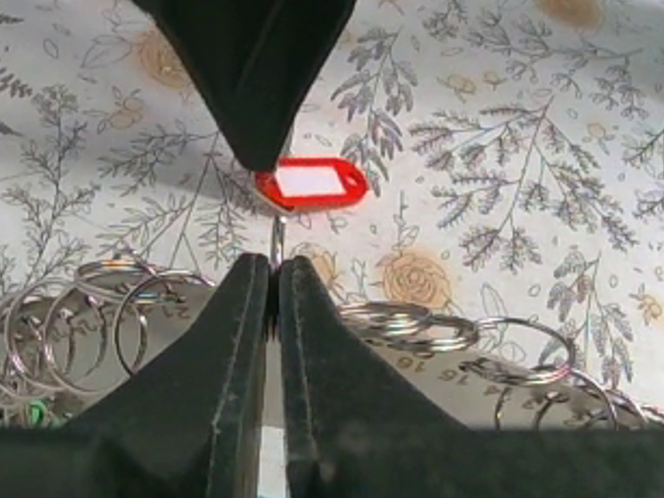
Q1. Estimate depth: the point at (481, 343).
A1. 0.311 meters

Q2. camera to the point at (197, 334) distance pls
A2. 0.106 meters

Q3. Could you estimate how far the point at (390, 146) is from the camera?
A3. 0.359 meters

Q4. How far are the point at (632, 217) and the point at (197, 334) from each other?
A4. 0.301 meters

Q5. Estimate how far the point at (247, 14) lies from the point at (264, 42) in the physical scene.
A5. 0.012 meters

